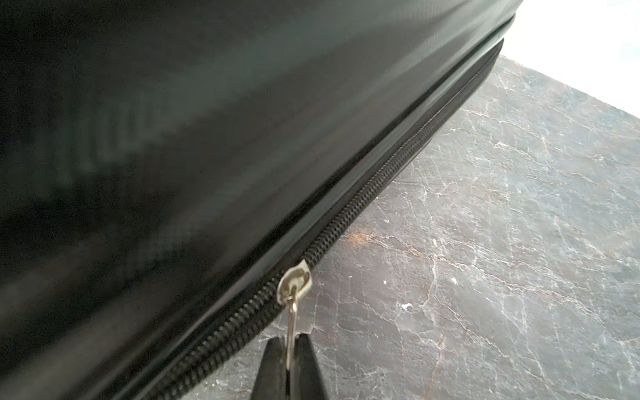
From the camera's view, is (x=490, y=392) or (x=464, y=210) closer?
(x=490, y=392)

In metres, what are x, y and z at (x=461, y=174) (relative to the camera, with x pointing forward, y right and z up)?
(0.298, 0.136, 0.024)

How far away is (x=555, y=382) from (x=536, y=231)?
0.119 metres

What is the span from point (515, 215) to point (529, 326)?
9.6 cm

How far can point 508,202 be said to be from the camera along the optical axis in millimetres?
294

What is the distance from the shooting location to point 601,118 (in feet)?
1.367

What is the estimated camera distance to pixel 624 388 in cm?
22.4

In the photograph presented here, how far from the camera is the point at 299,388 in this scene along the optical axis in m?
0.072

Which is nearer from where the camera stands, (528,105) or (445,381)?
(445,381)

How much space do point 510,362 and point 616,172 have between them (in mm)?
284

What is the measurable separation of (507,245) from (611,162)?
0.214 m

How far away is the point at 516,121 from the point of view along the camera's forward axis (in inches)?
14.51

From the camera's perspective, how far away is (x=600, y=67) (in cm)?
45.0

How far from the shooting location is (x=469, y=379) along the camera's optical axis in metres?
0.198

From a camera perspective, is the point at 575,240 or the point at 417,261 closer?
the point at 417,261

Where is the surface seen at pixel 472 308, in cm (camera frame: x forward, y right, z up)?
(22.5, 11.0, -7.5)

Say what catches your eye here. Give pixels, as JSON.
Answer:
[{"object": "suitcase", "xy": [108, 129]}, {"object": "zipper", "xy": [371, 190]}]

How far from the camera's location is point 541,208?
0.300 meters
